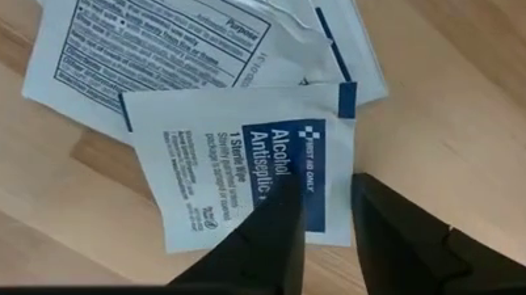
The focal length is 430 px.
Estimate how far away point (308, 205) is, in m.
0.111
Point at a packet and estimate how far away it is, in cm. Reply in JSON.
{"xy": [219, 139], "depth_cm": 10.2}
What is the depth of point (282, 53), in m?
0.090
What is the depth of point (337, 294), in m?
0.131
